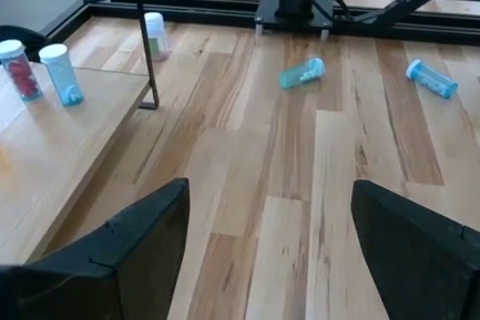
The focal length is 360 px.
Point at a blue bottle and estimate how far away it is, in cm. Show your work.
Pixel: (418, 71)
Edges: (409, 66), (453, 92)
Apparent span = sqrt((453 - 409)**2 + (92 - 66)**2) = 51 px
Real span ~ 6.6 cm
Depth = focal length * real span / apparent span = 360 * 6.6 / 51 = 46.6 cm
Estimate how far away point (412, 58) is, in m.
0.538
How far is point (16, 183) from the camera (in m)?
0.299
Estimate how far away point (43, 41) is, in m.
0.528
